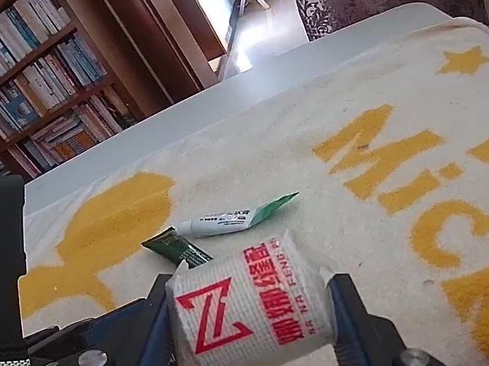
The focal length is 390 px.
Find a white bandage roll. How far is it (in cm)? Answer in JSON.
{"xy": [250, 311], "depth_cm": 9.2}
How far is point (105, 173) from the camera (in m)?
0.483
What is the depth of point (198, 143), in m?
0.413
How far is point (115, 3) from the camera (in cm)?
133.1
